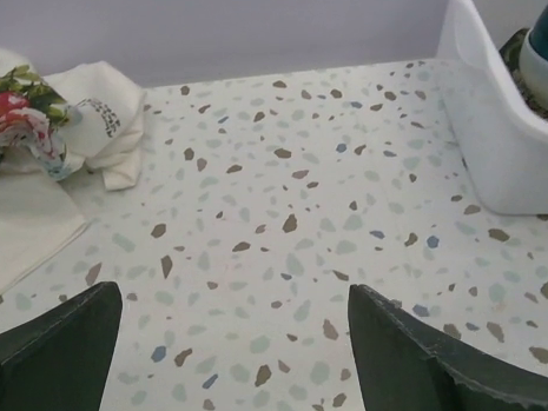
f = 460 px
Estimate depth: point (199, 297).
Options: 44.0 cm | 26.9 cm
44.0 cm

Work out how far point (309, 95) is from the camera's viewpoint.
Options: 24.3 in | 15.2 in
24.3 in

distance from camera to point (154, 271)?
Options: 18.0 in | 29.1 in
18.0 in

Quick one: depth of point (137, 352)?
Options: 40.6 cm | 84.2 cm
40.6 cm

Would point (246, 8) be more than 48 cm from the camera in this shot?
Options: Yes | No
Yes

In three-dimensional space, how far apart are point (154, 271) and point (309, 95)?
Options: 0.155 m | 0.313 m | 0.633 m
0.313 m

